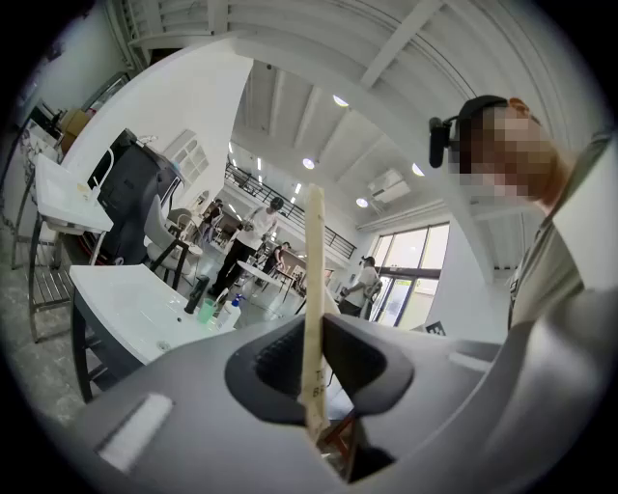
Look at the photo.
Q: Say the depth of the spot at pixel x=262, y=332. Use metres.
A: 0.07
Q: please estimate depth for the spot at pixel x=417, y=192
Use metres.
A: 4.54
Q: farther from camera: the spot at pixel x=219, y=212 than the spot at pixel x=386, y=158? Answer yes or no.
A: no
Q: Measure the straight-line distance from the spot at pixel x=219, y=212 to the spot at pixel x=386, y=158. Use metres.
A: 5.63
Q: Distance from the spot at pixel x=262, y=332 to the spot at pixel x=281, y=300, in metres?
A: 3.89
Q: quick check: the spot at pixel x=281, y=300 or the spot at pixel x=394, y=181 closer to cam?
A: spot at pixel x=281, y=300
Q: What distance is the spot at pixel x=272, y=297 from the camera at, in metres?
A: 3.45
